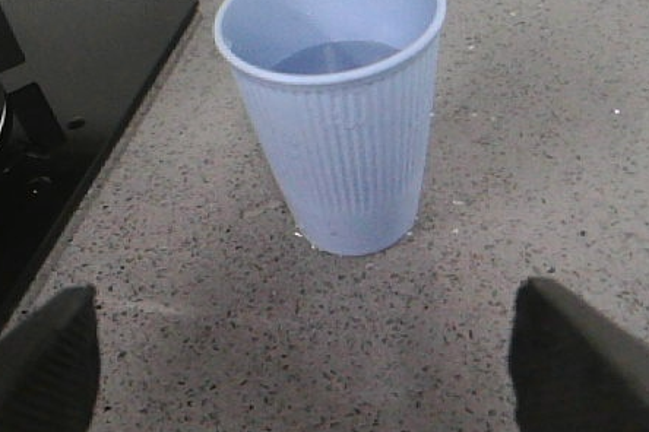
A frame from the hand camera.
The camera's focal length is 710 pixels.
Distance from the end of the fingers to the light blue ribbed cup at column 328, row 38, please.
about 0.178 m

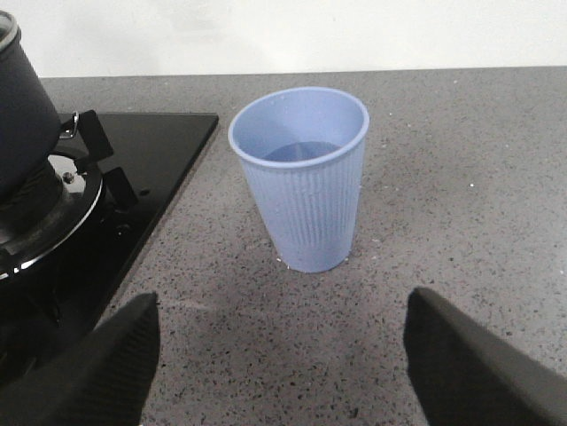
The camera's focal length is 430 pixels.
Distance from the end of the fingers to the light blue ribbed cup at column 296, row 139, please.
about 0.180 m

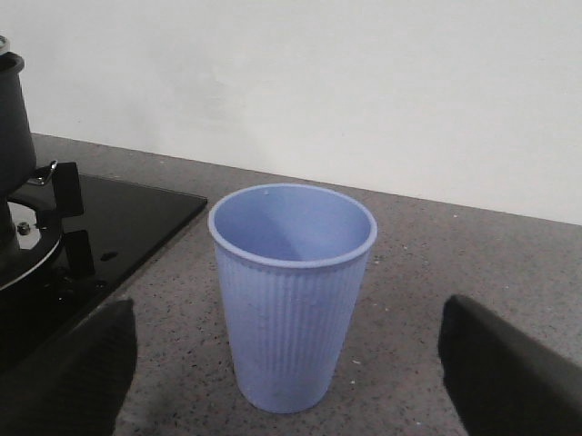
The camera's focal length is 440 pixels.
Distance from the end of the fingers to the light blue ribbed cup at column 294, row 242, please.
about 0.144 m

